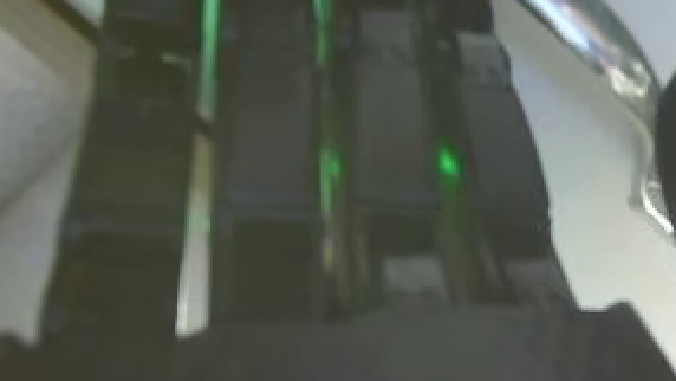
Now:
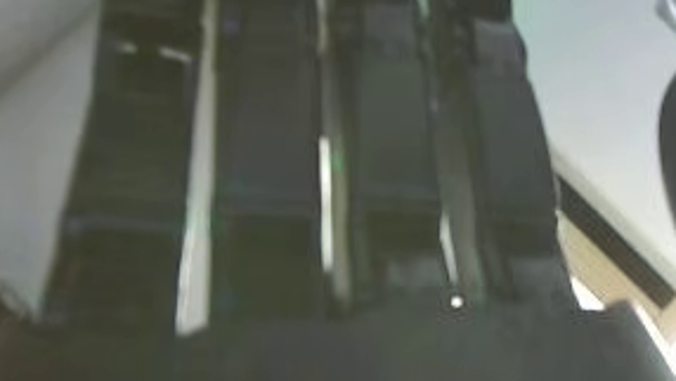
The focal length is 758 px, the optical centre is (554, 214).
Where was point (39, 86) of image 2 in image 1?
[8, 233]
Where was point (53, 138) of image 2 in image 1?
[25, 284]
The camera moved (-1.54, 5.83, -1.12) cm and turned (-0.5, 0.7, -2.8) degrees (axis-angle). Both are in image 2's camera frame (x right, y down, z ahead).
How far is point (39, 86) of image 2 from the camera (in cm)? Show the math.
Same point in image 1: (8, 233)
Lens distortion: too large to triangulate
Estimated depth ~ 37.7 cm
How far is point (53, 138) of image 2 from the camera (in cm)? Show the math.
Same point in image 1: (25, 284)
Lens distortion: too large to triangulate
Estimated depth ~ 37.9 cm
